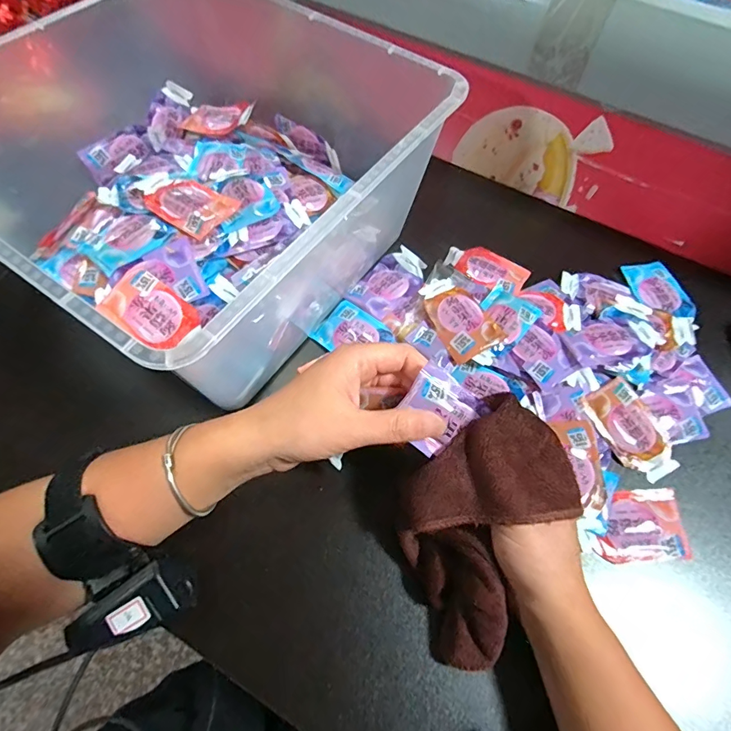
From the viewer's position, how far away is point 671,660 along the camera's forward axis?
28.3cm

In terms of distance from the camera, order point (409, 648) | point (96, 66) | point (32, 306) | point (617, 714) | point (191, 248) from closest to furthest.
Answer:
point (617, 714) → point (409, 648) → point (191, 248) → point (32, 306) → point (96, 66)

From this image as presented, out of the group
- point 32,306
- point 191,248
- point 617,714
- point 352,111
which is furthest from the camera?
point 352,111

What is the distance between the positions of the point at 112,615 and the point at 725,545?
0.407 meters

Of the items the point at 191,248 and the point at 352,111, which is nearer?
the point at 191,248

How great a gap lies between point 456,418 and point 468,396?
16 mm

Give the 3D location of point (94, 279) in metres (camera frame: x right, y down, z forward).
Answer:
(-0.207, -0.066, 0.329)

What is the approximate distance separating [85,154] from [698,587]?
23.20 inches

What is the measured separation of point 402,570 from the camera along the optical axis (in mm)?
287

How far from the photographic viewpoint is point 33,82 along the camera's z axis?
1.561 feet

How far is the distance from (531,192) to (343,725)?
19.47 inches

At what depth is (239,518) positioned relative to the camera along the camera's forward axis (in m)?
0.307

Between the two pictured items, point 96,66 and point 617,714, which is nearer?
point 617,714

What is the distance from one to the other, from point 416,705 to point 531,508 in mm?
140

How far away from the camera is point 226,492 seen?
0.870 ft

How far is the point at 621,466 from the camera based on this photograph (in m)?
0.331

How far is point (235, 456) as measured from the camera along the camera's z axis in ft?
0.799

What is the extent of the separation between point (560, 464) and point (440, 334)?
144 mm

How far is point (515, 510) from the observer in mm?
237

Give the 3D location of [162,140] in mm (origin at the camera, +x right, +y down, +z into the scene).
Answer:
(-197, -218, 417)

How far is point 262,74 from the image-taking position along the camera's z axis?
49.8cm

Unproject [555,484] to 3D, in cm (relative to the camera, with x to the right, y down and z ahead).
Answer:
(11.0, 6.9, 25.1)
